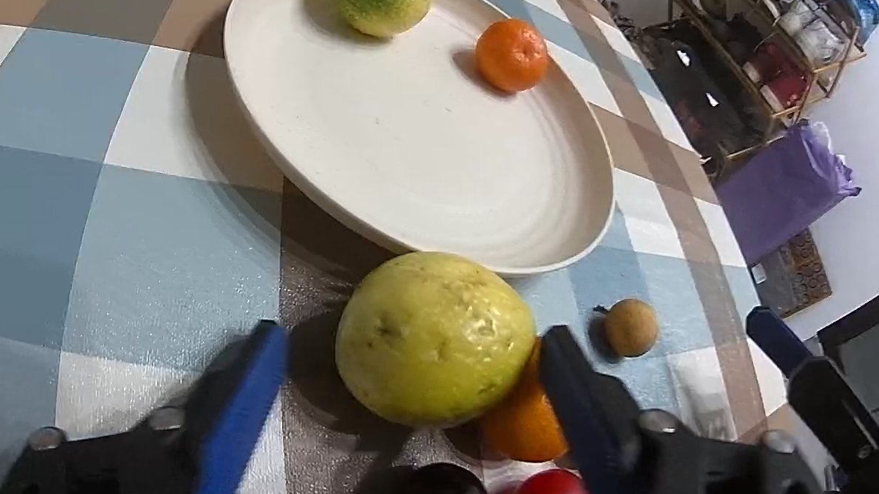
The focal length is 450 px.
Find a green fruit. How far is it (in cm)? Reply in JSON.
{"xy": [435, 338], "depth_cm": 9.9}
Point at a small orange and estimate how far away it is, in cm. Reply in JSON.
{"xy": [512, 57], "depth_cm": 22.9}
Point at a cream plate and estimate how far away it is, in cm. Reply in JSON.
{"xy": [394, 136], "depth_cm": 19.0}
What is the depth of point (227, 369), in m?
0.09
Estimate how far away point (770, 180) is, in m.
1.03
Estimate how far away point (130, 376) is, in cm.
9.9
